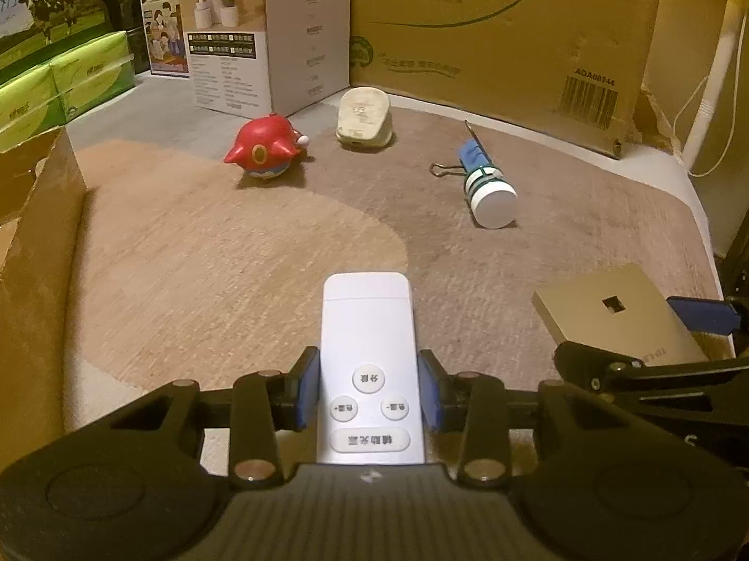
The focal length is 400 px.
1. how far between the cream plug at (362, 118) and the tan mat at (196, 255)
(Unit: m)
0.169 meters.
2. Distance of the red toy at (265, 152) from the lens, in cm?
25.2 centimeters.
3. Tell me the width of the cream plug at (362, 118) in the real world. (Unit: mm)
44 millimeters.
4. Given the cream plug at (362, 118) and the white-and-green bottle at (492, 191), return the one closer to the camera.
The white-and-green bottle.
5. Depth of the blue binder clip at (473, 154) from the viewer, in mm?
289 millimeters.
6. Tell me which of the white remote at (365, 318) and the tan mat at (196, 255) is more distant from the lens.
The tan mat.
